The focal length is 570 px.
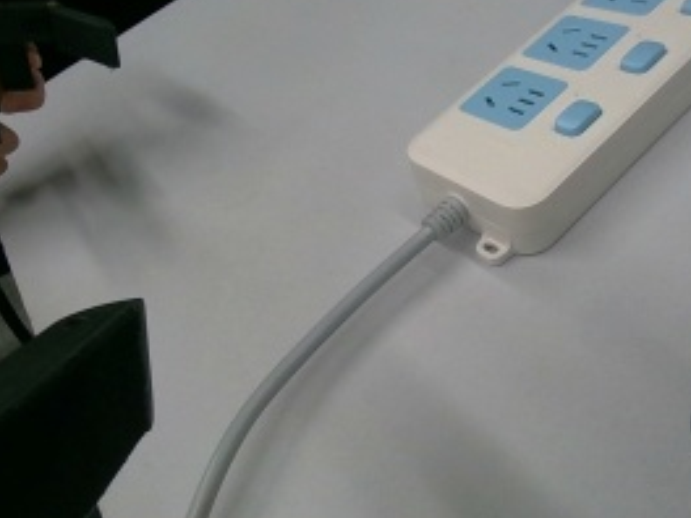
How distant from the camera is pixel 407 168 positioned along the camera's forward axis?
0.919ft

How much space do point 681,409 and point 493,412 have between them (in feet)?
0.183

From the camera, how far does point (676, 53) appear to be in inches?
8.79

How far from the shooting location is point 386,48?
0.362m

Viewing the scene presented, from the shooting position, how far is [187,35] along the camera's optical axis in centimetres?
49.3

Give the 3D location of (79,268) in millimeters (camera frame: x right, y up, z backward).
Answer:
(-152, -5, -330)

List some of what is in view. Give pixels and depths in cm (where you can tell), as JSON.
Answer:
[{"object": "cord", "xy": [320, 341]}, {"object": "strip", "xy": [595, 90], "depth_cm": 22.6}]

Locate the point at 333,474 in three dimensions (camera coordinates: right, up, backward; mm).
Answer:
(-4, -74, -193)

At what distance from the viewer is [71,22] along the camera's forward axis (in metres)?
0.323

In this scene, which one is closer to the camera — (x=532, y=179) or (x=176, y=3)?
(x=532, y=179)

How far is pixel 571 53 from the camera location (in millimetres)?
245

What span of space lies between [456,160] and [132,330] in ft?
0.545

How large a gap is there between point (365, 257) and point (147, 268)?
0.415 feet

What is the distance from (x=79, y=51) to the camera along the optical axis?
33.4 centimetres

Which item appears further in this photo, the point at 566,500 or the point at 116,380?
the point at 566,500

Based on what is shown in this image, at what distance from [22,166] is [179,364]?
286mm

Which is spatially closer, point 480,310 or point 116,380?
point 116,380

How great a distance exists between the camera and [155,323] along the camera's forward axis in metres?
0.277
